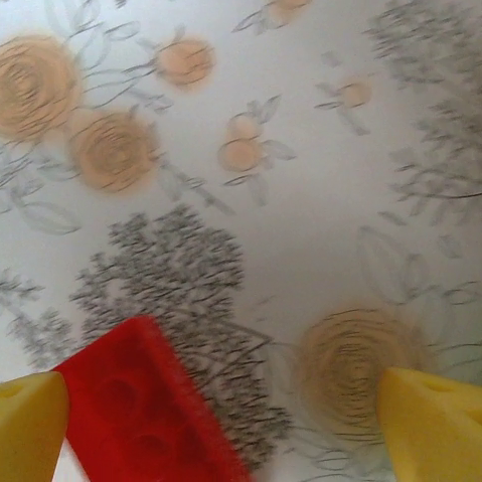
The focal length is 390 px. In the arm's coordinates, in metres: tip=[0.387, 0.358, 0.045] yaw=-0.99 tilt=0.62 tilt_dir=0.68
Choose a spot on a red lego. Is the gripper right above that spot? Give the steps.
Red lego: at (144, 426)
Going straight down, the gripper lands at: (227, 372)
Gap right in the picture ≈ -0.019 m
Gap up in the picture ≈ -0.009 m
Picture right, in the arm's axes = (cos(yaw), sin(yaw)) = (cos(-0.99), sin(-0.99)) = (0.549, -0.836)
Picture up, in the arm's axes = (-sin(yaw), cos(yaw)) = (0.836, 0.549)
Move = gap right × picture right + gap up × picture up = -0.019 × (0.549, -0.836) + (-0.009) × (0.836, 0.549) = (-0.018, 0.011) m
Goal = tip + move = (0.387, 0.358) + (-0.018, 0.011) = (0.369, 0.369) m
Length of the move = √((-0.018)² + 0.011²) = 0.021 m
Lined up (within 0.02 m)? 0.021 ≥ 0.02, so no
